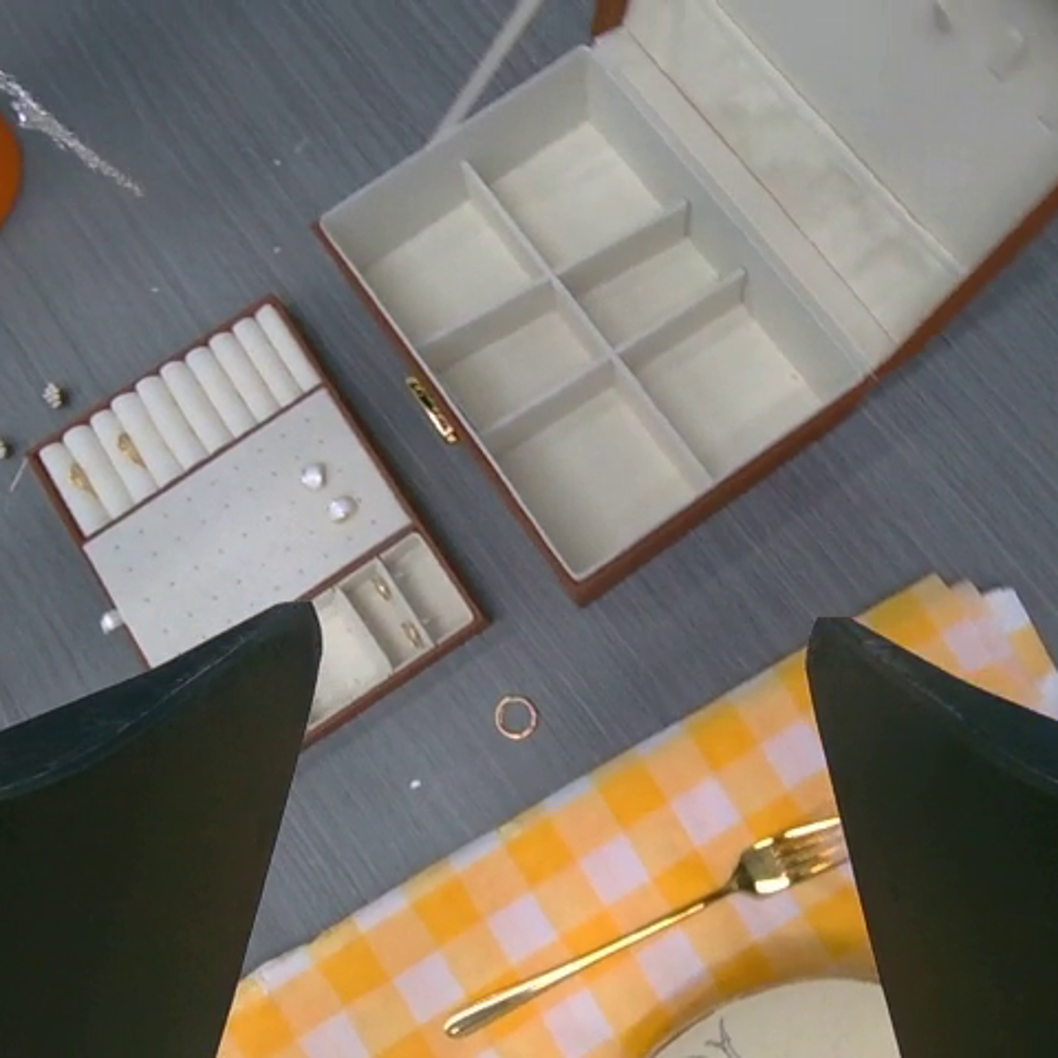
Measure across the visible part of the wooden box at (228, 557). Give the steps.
Actual size ≈ 15.5 cm
Edges: (119, 629), (380, 460)
Apparent size = √((380 - 119)² + (629 - 460)²) = 311 px
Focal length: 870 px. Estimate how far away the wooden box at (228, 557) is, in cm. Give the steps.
Distance = focal length · actual size / apparent size = 870 · 15.5 / 311 = 43.4 cm
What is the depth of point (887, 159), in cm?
35.2
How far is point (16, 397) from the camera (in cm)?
48.1
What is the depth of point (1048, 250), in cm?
46.5
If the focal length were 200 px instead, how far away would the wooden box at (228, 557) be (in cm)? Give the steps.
Distance = focal length · actual size / apparent size = 200 · 15.5 / 311 = 10.0 cm
